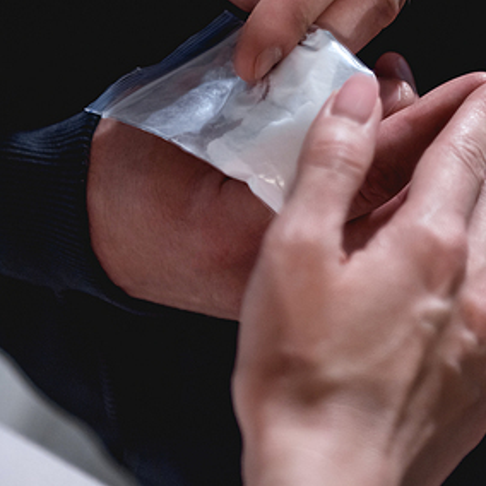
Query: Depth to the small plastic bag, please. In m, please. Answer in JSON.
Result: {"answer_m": 0.359}
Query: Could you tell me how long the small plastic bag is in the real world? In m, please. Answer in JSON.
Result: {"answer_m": 0.087}
